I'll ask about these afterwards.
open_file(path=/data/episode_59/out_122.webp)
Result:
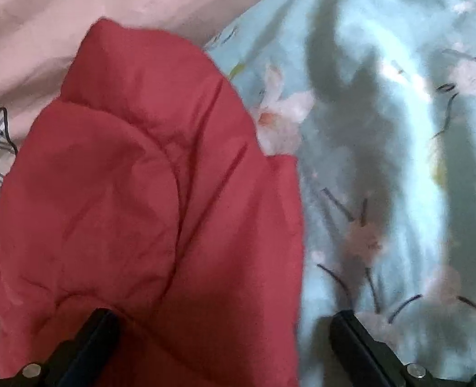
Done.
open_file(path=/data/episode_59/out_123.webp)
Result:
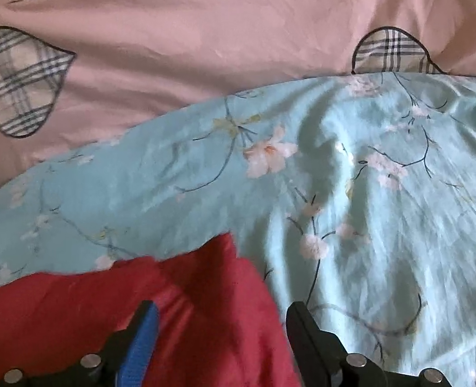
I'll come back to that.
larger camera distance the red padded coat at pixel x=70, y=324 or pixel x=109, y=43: Pixel x=109, y=43.
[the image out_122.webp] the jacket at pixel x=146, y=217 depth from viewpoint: 11.3 cm.
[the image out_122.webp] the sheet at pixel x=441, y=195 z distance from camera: 9.3 cm.
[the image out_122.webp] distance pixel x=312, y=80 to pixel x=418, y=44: 7.2 cm.
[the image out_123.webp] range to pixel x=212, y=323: 13.3 cm.
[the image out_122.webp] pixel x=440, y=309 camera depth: 7.6 cm.
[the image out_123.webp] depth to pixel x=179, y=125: 39.2 cm.
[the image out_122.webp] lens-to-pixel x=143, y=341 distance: 9.7 cm.
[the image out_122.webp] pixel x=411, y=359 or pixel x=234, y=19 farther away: Pixel x=234, y=19.
